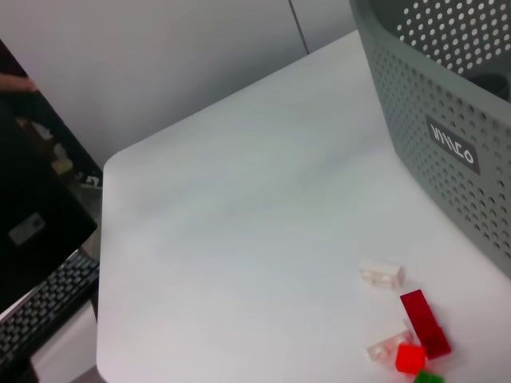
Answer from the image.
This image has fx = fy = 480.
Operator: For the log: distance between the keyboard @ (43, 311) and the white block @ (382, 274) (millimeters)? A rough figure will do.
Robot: 636
